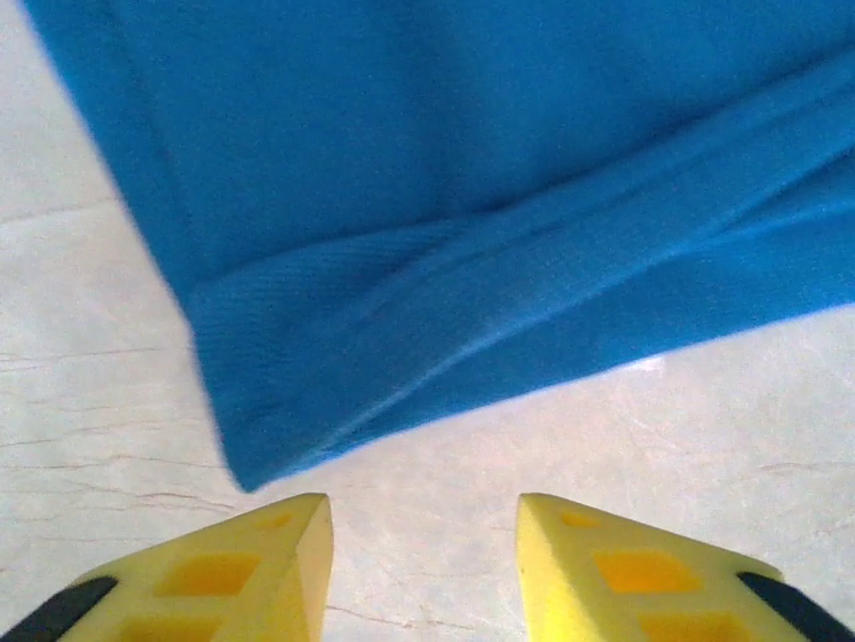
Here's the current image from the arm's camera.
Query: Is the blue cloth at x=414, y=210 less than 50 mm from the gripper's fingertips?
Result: No
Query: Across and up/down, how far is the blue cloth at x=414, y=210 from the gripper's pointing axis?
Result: Left: 2 mm, up: 40 mm
